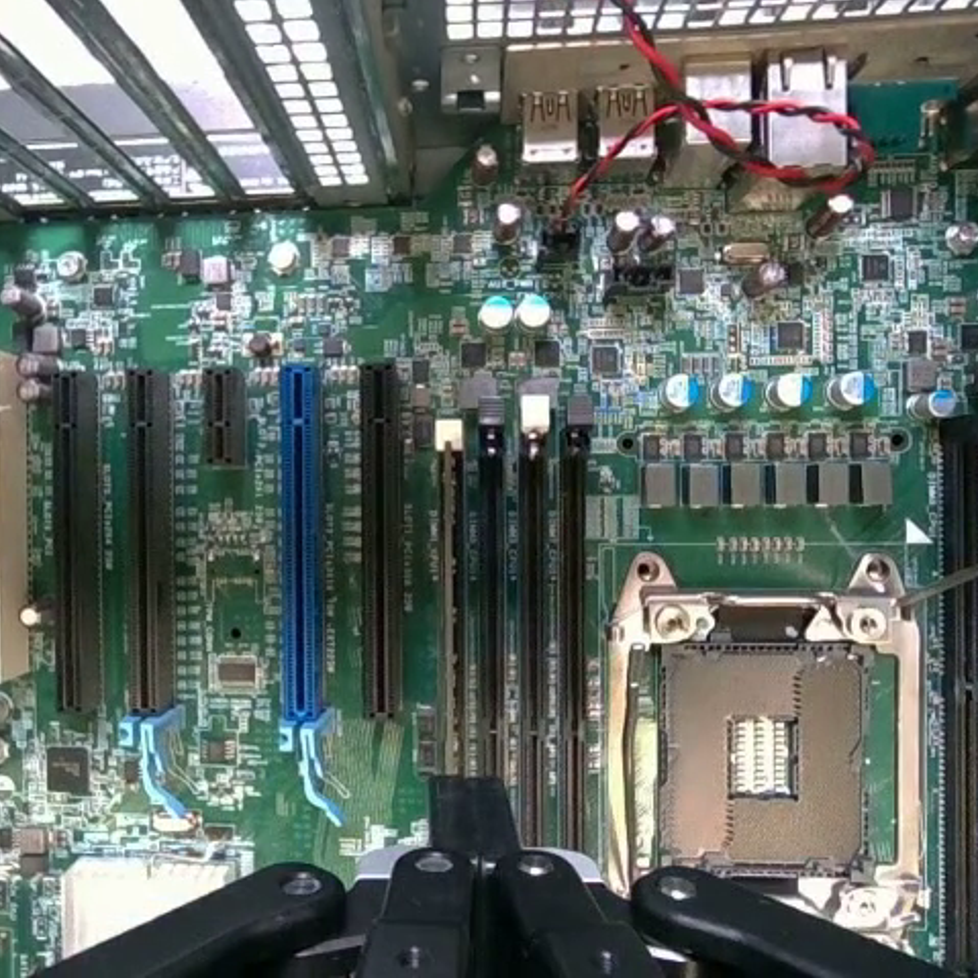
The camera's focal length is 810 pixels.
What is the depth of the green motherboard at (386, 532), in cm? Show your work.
Actual span ≈ 24.0 cm
Opposite edges: (2, 540), (941, 521)
Apparent span = √((941 − 2)² + (540 − 521)²) = 939 px
Depth = focal length × actual span ÷ apparent span = 810 × 24.0 ÷ 939 = 20.7 cm
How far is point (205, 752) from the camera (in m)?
0.215
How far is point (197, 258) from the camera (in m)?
0.213
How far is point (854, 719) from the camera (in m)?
0.199
